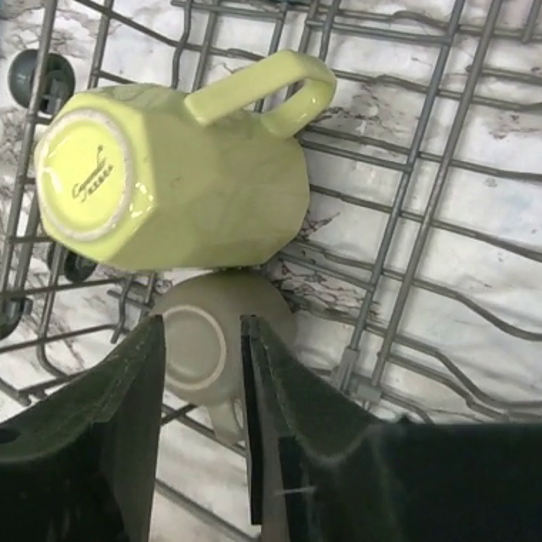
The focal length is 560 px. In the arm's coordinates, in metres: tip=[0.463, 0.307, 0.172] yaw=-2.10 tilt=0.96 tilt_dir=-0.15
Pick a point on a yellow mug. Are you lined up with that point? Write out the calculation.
Yellow mug: pixel (159, 177)
Going straight down, the gripper lands at: (358, 292)
Gap right in the image: about -0.034 m
Gap up in the image: about 0.047 m
Image right, in the arm's axes = (cos(yaw), sin(yaw)) = (cos(-2.10), sin(-2.10)) = (-0.505, -0.863)
Image up, in the arm's axes = (-sin(yaw), cos(yaw)) = (0.863, -0.505)
Move = gap right * image right + gap up * image up = -0.034 * (-0.505, -0.863) + 0.047 * (0.863, -0.505) = (0.058, 0.006) m
Goal = tip + move = (0.463, 0.307) + (0.058, 0.006) = (0.521, 0.313) m
Distance to move = sqrt(0.058^2 + 0.006^2) = 0.058 m
Lined up (within 0.02 m)? 0.058 >= 0.02, so no
